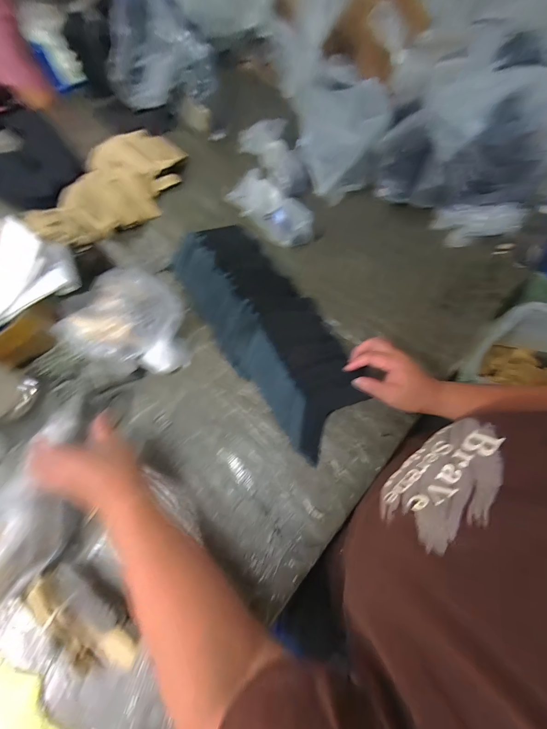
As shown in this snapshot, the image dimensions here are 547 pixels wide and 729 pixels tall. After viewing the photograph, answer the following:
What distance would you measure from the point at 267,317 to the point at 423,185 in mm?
395

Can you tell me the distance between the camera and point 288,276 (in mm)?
525

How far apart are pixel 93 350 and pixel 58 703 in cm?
42.3

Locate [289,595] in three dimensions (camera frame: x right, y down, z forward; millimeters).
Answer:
(19, 277, 347)

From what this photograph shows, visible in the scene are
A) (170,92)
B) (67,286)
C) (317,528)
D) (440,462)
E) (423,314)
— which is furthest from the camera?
(170,92)

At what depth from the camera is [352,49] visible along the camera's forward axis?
0.562m

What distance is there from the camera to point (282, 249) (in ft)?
1.862

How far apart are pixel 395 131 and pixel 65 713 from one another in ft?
3.177

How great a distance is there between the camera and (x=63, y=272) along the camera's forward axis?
0.445 m

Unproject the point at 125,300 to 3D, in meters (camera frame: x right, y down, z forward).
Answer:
(-0.240, -0.104, 0.469)

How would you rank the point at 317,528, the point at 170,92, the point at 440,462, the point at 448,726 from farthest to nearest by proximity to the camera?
the point at 170,92
the point at 317,528
the point at 440,462
the point at 448,726

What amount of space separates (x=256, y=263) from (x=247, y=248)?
4.8cm

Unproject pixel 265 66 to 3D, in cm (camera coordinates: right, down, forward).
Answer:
(-1.9, -71.7, 69.7)

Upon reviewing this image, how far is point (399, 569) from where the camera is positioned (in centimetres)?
22.4

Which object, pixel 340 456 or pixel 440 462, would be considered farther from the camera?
pixel 340 456

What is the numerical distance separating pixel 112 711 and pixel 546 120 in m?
0.997

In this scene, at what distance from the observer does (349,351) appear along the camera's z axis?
47.3cm

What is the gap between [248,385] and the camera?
0.462 m

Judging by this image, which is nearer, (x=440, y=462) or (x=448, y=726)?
(x=448, y=726)

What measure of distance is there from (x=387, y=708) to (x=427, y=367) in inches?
15.96

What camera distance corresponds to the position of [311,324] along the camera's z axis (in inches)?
19.41

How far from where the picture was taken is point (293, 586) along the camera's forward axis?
1.153 feet

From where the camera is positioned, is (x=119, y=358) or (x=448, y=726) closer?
(x=448, y=726)
